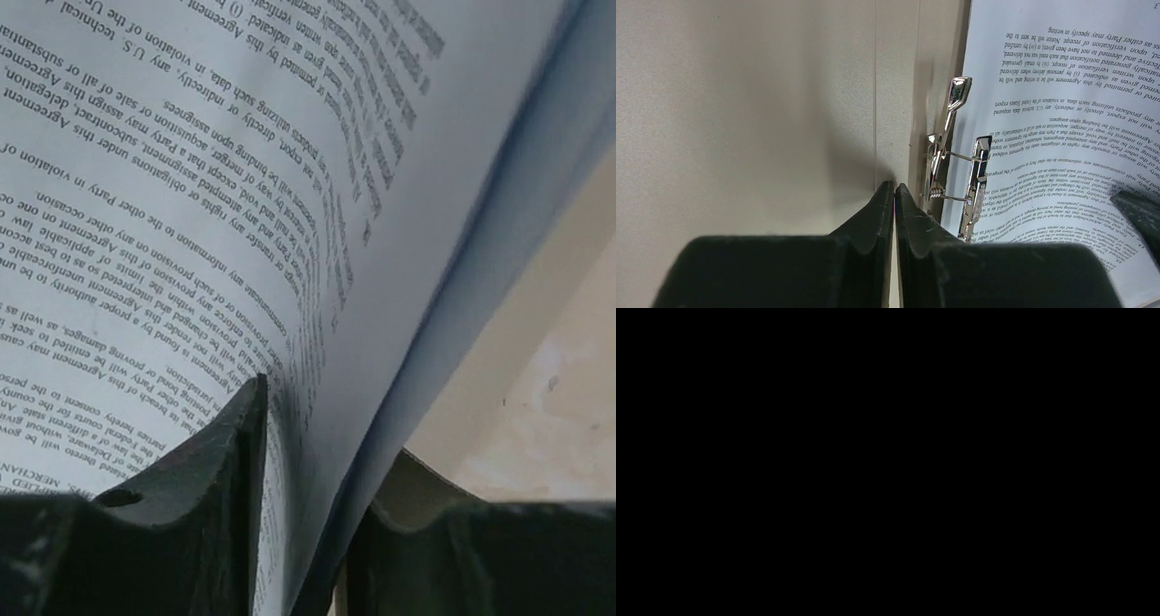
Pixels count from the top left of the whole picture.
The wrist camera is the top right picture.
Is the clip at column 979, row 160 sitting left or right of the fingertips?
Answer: I'd say right.
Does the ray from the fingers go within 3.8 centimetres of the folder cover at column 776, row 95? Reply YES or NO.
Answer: NO
